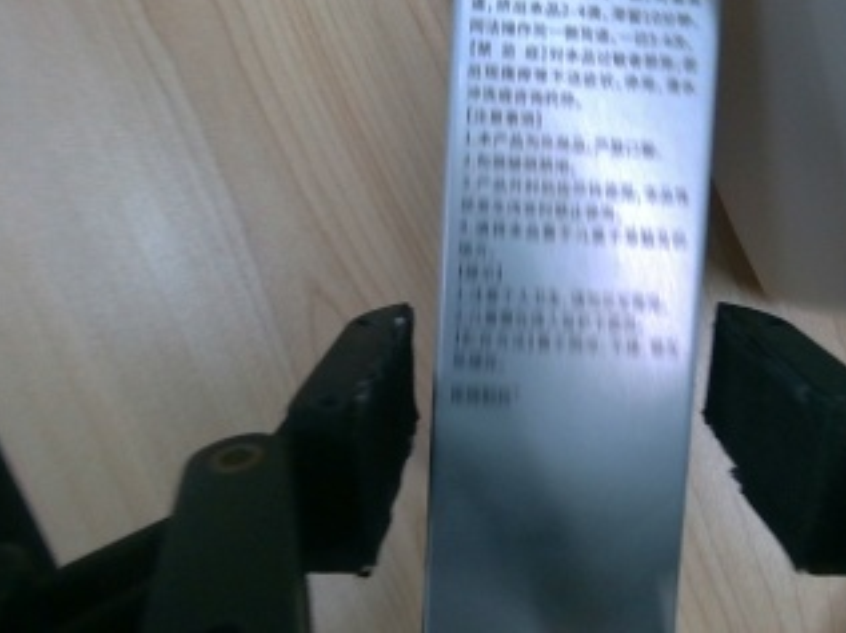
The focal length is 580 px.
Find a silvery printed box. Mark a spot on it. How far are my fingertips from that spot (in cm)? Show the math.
Where the fingertips would meet: at (557, 345), depth ~ 11.2 cm
Silvery printed box: at (567, 324), depth ~ 9.8 cm
Forward = object depth - fingertip depth = 9.8 - 11.2 = -1.4 cm
Right of the fingertips ~ 0.1 cm
Down from the fingertips ~ -0.4 cm
Distance = sqrt(forward**2 + right**2 + down**2) = sqrt((-1.4)**2 + 0.1**2 + (-0.4)**2) = 1.5 cm
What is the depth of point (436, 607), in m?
0.079
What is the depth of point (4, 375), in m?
0.163
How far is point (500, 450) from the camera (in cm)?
9.8
